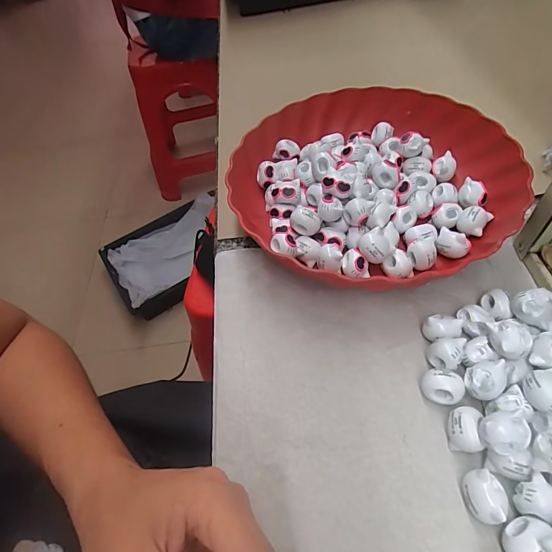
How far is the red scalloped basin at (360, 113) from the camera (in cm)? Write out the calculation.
Endpoints: (225, 184), (532, 184)
Physical size ≈ 28.0 cm
Size in pixels = 532 - 225 = 307 px
Focal length ≈ 370 px
Depth = focal length * physical size / size in pixels = 370 * 28.0 / 307 = 33.7 cm
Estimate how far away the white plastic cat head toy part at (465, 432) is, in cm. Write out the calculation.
Endpoints: (465, 406), (466, 452)
Physical size ≈ 2.9 cm
Size in pixels = sqrt((466 - 465)^2 + (452 - 406)^2) = 46 px
Depth = focal length * physical size / size in pixels = 370 * 2.9 / 46 = 23.3 cm
